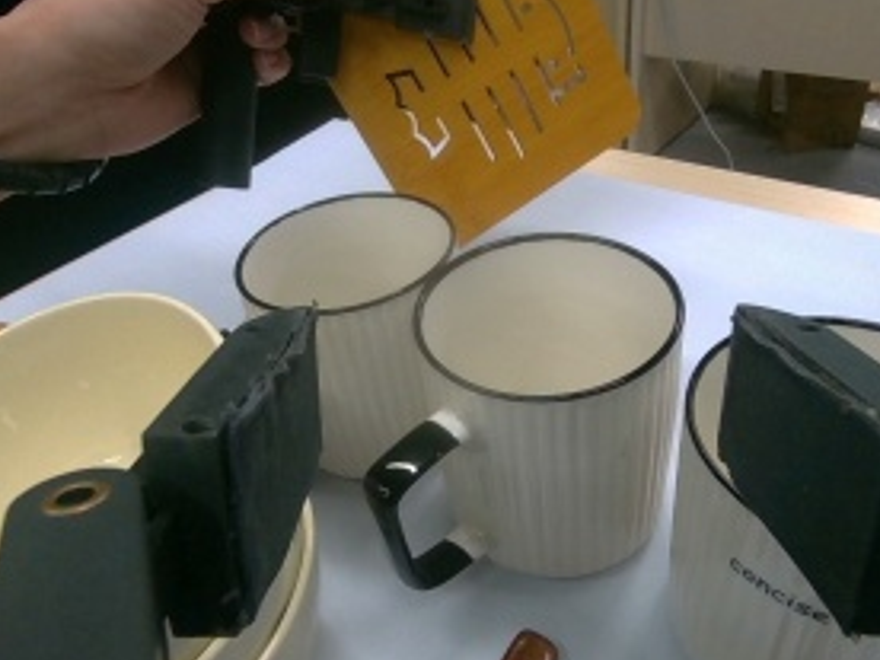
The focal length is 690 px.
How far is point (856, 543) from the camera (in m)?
0.07
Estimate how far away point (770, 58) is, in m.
1.56
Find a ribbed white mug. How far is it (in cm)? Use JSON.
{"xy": [550, 310], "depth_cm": 26.9}
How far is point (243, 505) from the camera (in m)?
0.07
